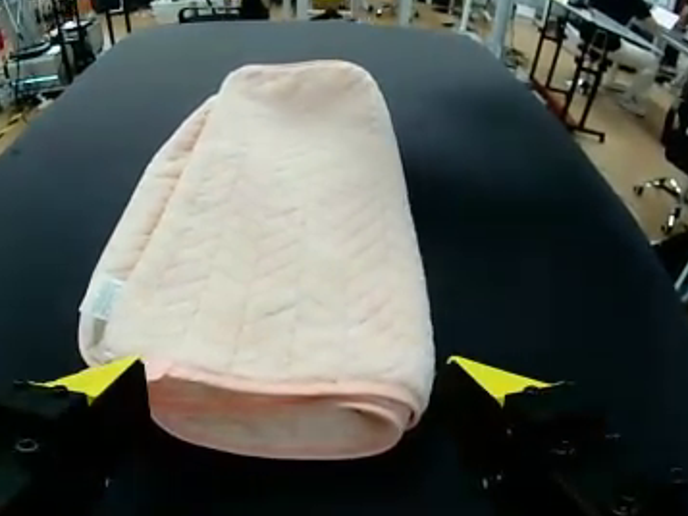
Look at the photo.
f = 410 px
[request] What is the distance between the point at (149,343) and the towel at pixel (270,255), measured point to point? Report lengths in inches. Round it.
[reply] 3 inches.
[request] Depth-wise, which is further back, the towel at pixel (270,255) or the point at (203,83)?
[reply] The point at (203,83).
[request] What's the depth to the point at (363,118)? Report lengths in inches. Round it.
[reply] 13 inches.
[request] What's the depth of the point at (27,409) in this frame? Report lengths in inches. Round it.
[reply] 2 inches.
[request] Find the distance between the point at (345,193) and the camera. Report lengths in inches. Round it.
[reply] 10 inches.
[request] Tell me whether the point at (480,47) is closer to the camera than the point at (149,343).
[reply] No.
